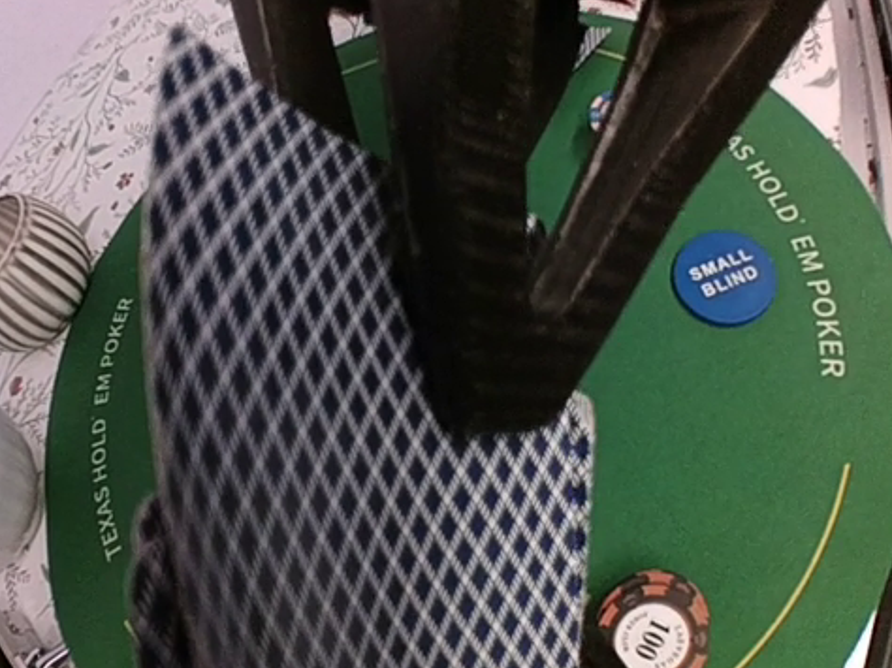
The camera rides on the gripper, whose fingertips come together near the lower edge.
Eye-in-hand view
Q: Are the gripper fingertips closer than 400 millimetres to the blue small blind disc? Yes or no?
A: yes
